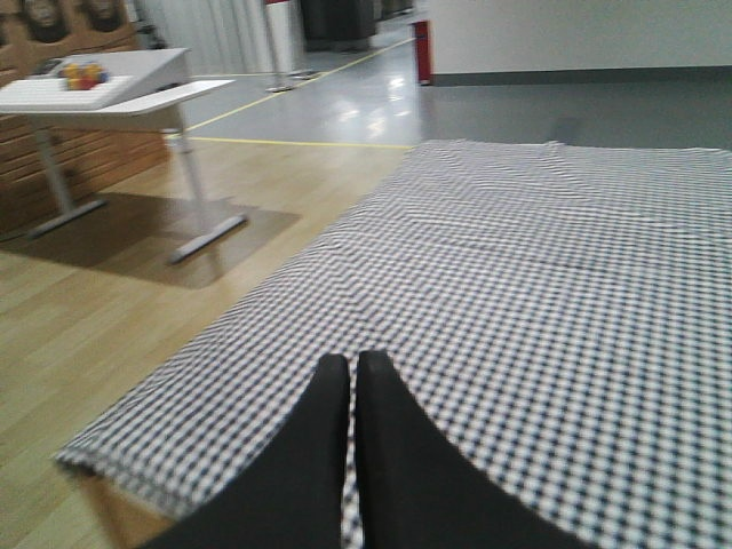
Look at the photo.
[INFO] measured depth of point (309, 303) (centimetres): 104
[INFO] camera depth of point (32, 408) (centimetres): 158
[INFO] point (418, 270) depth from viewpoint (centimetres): 110
